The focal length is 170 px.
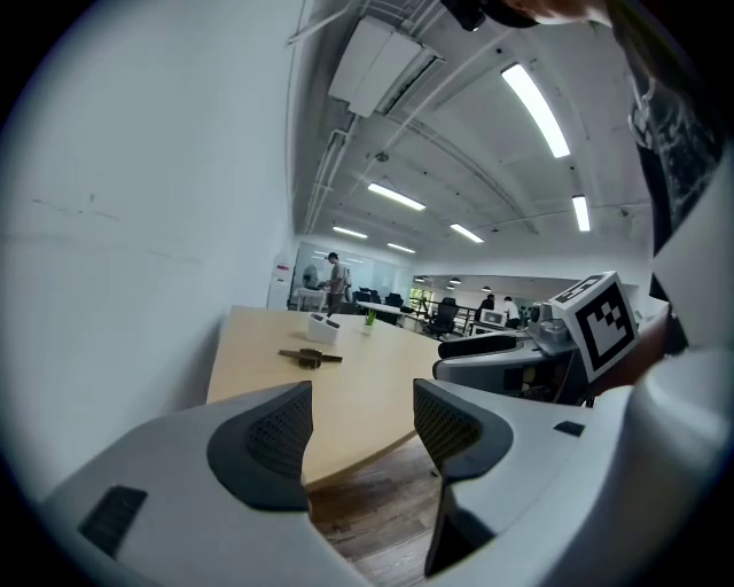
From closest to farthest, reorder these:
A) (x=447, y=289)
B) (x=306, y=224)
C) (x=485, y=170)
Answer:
(x=485, y=170), (x=306, y=224), (x=447, y=289)

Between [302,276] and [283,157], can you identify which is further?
[302,276]

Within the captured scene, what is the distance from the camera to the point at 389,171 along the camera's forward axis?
11.149 ft

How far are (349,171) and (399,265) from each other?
327.8 centimetres

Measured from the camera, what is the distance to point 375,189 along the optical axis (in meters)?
2.945

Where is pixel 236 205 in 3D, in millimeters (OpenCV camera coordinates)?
(-692, -475, 734)

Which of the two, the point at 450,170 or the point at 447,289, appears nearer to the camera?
the point at 450,170

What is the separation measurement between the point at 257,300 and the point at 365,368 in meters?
1.795

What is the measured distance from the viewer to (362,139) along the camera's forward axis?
8.255 ft

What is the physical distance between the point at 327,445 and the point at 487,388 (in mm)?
217

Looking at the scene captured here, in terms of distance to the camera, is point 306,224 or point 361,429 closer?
point 361,429

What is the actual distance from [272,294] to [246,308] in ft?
6.251

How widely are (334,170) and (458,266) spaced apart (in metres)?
4.739

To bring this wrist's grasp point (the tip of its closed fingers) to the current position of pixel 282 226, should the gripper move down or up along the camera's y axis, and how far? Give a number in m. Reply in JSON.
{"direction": "up", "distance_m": 1.238}

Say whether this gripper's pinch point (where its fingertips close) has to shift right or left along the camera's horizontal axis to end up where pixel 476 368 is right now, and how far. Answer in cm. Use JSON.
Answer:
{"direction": "right", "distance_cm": 8.2}

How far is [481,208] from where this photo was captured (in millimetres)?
3846

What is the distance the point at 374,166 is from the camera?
332.6cm

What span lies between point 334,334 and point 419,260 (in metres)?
5.791

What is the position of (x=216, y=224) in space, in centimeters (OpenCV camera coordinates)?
(-64.3, -30.2, 57.0)

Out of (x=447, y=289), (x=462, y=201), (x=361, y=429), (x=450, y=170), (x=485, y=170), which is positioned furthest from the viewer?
(x=447, y=289)

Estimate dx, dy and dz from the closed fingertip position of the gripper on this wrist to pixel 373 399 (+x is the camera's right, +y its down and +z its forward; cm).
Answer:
(0.5, 16.4, 21.6)

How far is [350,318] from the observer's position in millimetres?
1226

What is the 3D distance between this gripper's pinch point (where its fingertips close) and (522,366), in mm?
114

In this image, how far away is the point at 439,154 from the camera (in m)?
2.536

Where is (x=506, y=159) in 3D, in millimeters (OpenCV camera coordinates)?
(2358, -2285, 1994)

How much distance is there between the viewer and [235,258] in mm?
905

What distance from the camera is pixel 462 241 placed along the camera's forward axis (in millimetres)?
5342
